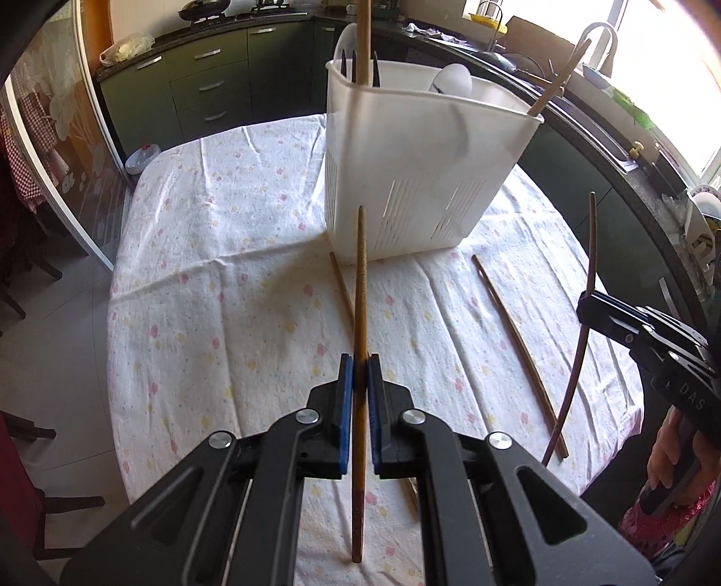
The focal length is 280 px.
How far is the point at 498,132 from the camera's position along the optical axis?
0.446ft

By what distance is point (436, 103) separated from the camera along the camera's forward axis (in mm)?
112

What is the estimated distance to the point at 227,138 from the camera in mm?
324

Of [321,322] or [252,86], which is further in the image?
[252,86]

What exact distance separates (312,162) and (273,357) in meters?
0.235

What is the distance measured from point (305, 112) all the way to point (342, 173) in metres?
1.931

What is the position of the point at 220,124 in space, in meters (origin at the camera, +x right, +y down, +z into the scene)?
(-0.875, -1.086, 1.355)

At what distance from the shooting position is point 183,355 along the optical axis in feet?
0.611

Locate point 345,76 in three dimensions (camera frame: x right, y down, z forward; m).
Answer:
(-0.007, -0.127, 0.124)

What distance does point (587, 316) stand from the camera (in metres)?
0.123

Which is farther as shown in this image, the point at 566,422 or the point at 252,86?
the point at 252,86

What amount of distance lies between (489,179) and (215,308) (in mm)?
240

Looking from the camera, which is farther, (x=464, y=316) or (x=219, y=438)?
(x=464, y=316)

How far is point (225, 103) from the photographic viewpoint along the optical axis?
1.248 meters

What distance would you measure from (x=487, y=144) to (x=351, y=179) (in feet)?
0.302

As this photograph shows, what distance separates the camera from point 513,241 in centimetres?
28.6

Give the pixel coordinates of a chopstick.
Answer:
(359, 316)

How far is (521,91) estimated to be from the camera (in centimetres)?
46.7
